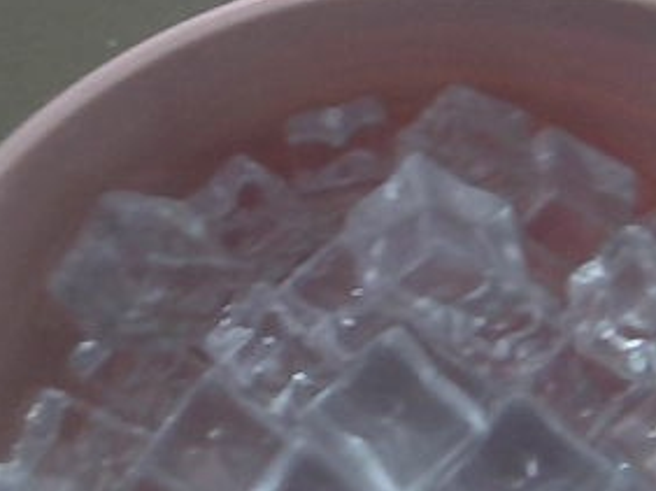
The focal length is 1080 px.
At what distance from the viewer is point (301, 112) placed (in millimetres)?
199

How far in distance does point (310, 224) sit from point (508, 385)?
46 mm

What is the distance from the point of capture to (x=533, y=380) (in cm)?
19.9

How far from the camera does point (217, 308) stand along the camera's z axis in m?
0.203

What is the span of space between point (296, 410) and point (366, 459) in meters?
0.015

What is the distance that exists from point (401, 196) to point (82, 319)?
2.53 inches

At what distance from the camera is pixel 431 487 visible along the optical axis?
197 mm

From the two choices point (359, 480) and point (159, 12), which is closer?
point (359, 480)

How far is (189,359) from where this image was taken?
0.204 meters

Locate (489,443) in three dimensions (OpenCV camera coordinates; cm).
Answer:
(2.9, 3.5, 19.7)

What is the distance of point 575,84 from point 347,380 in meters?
0.065

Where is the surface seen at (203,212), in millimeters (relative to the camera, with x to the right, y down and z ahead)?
(-23, -6, 201)

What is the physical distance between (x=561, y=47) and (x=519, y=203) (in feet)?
0.110

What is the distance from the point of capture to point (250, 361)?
20.3 cm

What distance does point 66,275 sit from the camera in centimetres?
19.6

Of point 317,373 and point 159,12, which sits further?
point 159,12

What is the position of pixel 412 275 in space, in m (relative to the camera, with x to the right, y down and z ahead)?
(0.015, 0.005, 0.195)

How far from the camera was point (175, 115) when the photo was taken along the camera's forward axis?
180 millimetres

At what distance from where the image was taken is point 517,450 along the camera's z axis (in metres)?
0.198
